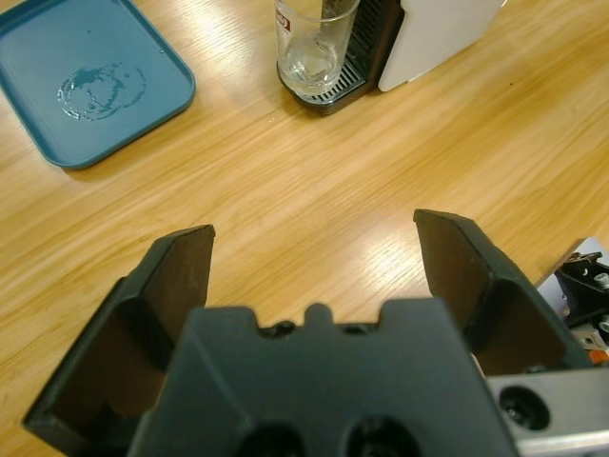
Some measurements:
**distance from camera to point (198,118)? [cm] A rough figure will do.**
Depth: 31 centimeters.

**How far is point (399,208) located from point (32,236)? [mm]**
Roughly 363 millimeters.

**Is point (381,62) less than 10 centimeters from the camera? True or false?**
false

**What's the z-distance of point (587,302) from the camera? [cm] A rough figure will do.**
Its depth is about 27 centimeters.

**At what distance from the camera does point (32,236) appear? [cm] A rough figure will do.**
The camera is 26 centimeters from point (32,236).

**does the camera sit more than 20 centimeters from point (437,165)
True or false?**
true

